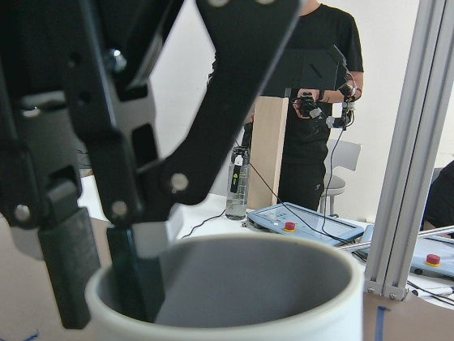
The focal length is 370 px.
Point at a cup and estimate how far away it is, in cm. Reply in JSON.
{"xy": [260, 312], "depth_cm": 15.5}
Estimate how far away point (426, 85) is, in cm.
52.0
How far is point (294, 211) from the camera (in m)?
1.224
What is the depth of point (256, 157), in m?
1.284
